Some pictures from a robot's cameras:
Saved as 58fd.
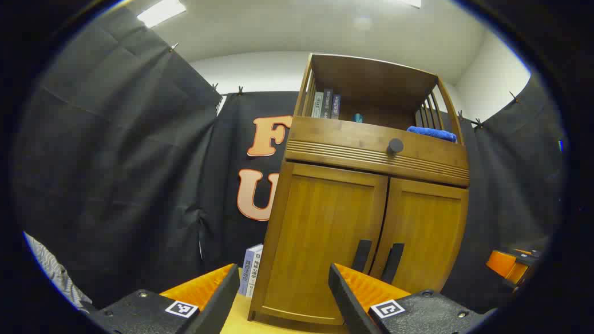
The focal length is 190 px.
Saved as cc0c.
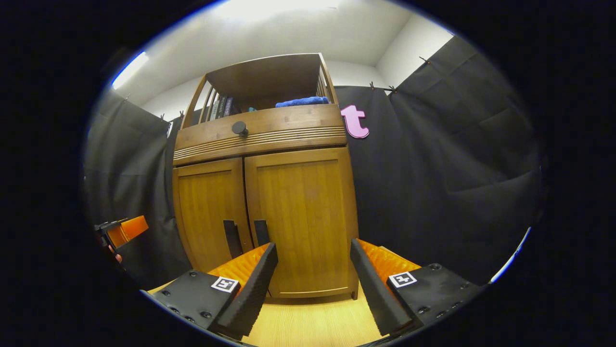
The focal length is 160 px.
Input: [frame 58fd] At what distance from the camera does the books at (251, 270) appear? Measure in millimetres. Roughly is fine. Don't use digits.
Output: five hundred fifty-eight millimetres
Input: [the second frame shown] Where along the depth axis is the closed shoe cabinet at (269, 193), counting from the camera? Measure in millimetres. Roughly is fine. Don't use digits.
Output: three hundred fifty-eight millimetres
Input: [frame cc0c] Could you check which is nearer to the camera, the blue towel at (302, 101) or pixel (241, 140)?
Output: pixel (241, 140)
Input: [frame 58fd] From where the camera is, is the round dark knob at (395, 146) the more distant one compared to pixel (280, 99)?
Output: no
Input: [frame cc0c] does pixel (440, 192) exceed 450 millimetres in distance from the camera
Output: yes
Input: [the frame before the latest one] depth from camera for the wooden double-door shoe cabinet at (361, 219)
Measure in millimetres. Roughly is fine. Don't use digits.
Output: three hundred seventy-five millimetres
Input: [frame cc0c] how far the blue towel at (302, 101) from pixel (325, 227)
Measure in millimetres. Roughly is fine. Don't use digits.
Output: four hundred thirty-eight millimetres
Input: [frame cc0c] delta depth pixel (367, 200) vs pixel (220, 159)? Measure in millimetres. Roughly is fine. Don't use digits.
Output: six hundred forty-six millimetres
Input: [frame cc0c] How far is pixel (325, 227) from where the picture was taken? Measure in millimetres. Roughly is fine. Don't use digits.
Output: three hundred fifty-six millimetres
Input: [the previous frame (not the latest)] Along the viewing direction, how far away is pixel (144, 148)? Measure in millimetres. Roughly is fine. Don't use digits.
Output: six hundred twenty-one millimetres
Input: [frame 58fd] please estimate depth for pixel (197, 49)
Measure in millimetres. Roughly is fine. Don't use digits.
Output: one thousand seven hundred eight millimetres
